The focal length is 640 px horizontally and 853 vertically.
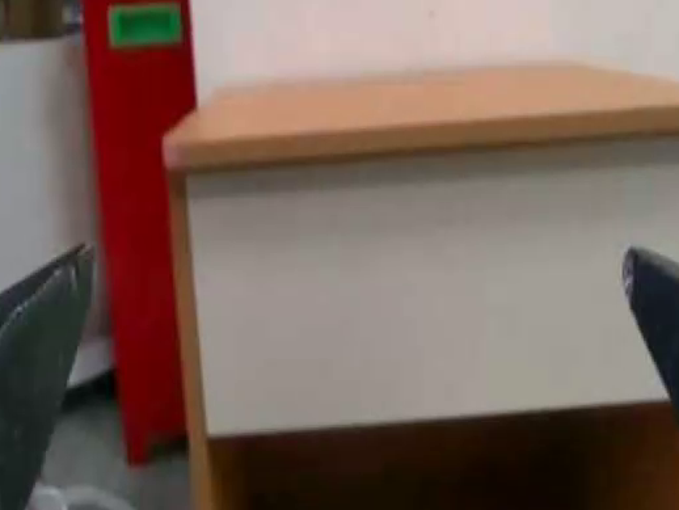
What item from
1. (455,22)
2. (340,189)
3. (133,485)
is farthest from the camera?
(133,485)

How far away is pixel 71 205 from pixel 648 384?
32.92 inches

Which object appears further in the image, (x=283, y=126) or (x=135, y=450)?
(x=135, y=450)

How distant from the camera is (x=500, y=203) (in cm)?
42.6

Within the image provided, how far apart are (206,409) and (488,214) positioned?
21.6 centimetres

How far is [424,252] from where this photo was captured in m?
0.430

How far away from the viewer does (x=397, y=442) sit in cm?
80.2

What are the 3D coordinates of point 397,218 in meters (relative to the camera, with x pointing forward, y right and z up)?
(0.423, 0.038, 0.018)

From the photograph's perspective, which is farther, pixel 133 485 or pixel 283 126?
pixel 133 485

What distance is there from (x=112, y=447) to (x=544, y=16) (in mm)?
779

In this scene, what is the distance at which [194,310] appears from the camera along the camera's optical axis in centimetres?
43.2

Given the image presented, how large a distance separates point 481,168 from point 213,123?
0.184 metres

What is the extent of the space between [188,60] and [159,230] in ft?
0.609

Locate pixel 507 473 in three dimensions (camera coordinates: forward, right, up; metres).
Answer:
(0.794, 0.203, -0.199)

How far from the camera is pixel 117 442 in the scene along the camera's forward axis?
3.311 feet

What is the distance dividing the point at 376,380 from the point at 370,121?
5.30 inches

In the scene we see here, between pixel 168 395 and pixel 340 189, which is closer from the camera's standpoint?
pixel 340 189

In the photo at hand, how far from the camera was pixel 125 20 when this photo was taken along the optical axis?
0.847 m

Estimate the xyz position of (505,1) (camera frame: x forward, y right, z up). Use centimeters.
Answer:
(73.6, 18.6, 21.4)

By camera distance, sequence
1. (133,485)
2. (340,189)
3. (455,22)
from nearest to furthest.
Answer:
(340,189) → (455,22) → (133,485)

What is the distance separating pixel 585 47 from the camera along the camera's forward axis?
75.3 cm

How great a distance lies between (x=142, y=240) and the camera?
91.3cm

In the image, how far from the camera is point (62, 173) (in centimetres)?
97.5
